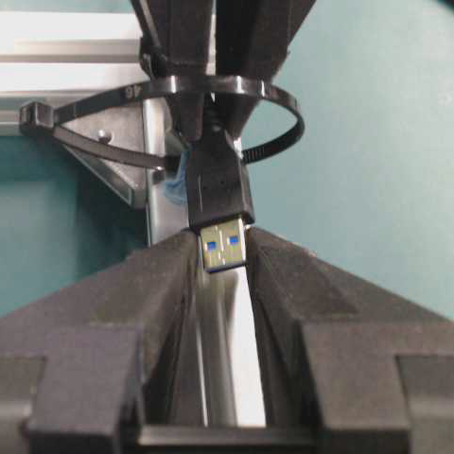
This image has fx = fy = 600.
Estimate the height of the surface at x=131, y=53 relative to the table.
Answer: 1.1 inches
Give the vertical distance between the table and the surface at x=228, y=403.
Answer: 1.5 inches
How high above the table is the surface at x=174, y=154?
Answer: 1.6 inches
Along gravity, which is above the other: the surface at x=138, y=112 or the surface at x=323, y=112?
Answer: The surface at x=138, y=112
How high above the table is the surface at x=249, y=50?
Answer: 3.3 inches
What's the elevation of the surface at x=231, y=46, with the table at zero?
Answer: 3.0 inches
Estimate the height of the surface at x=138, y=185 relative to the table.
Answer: 1.0 inches
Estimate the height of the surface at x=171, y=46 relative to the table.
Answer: 3.4 inches
